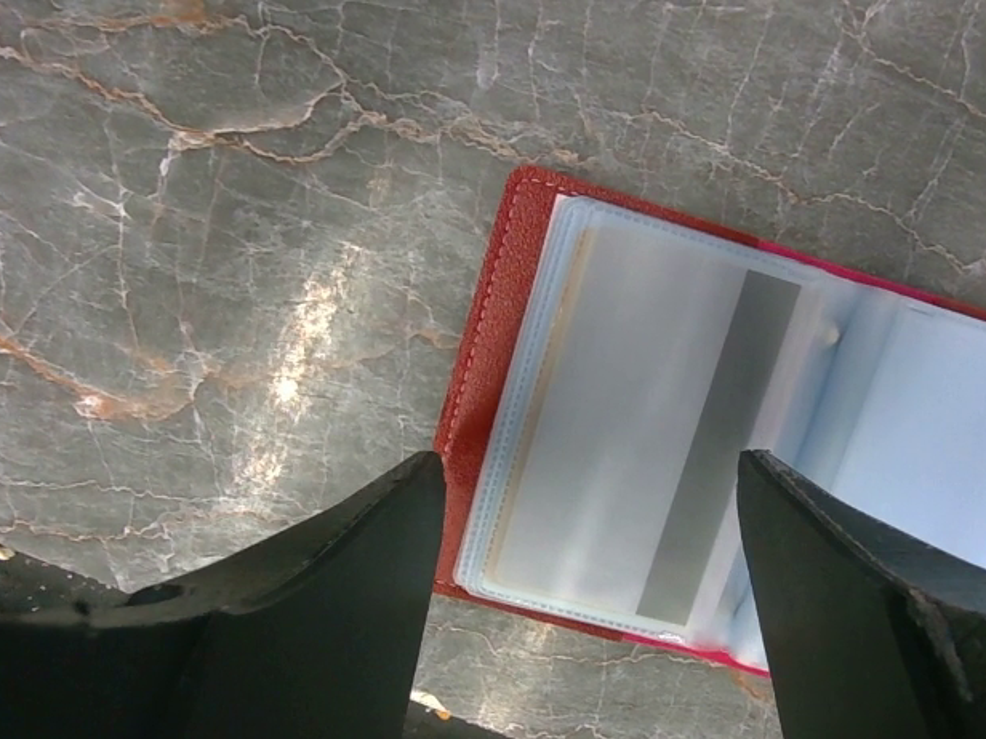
Prompt: Is the gripper located left or right of the card holder @ [484, 343] in the camera view?
Response: right

Prompt: Assess: does a 3 inches forward motion of the gripper leave the fingertips short of the card holder @ [484, 343]? (Y/N)
Response: N.

Prompt: Is the pale credit card misaligned with the gripper by more than 0.92 inches, going by the line the gripper points along? (Y/N)
Response: N.

